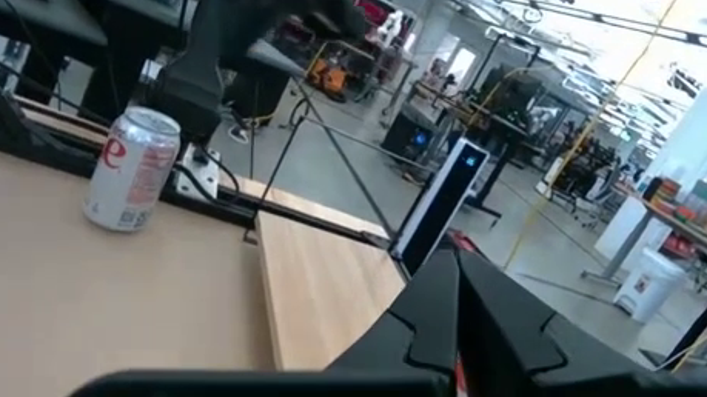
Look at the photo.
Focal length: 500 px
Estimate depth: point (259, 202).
~29.3 inches
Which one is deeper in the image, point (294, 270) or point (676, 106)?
Point (676, 106)
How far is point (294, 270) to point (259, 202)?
~7.9 inches
